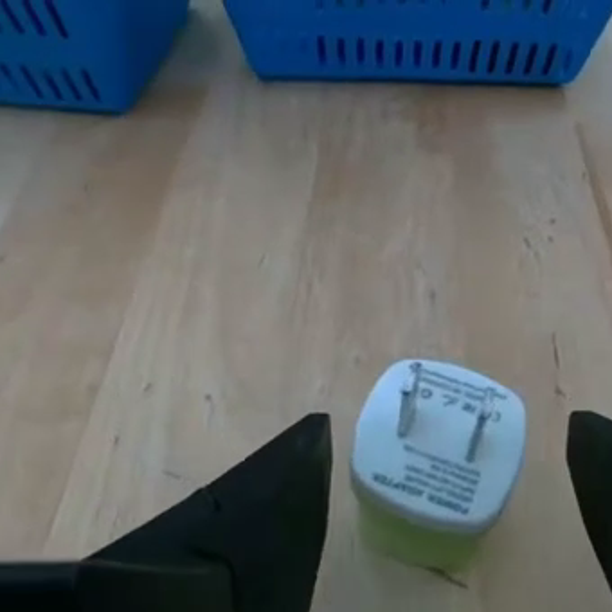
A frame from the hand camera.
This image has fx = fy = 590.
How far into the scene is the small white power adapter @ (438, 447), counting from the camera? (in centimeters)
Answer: around 10.2 centimeters
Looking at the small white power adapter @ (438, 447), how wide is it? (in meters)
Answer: around 0.028 meters
